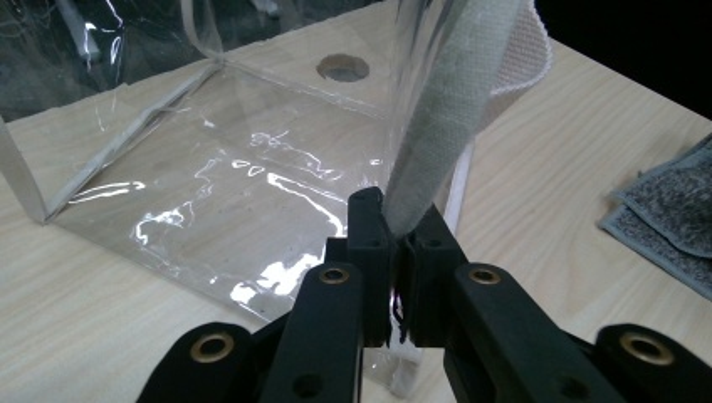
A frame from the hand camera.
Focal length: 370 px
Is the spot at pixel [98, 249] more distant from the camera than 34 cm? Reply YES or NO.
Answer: NO
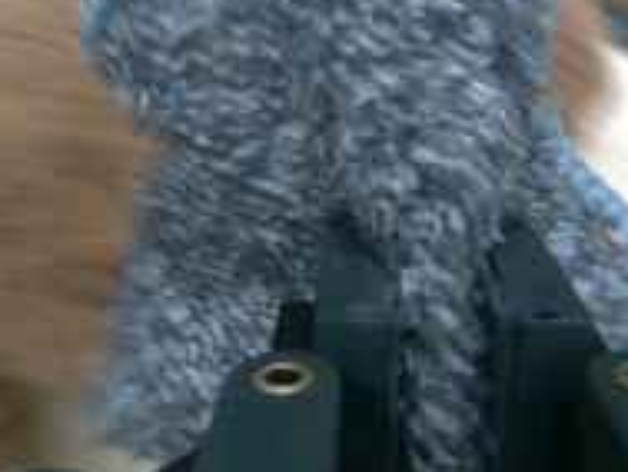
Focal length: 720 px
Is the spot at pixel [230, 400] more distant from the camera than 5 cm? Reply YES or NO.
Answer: YES
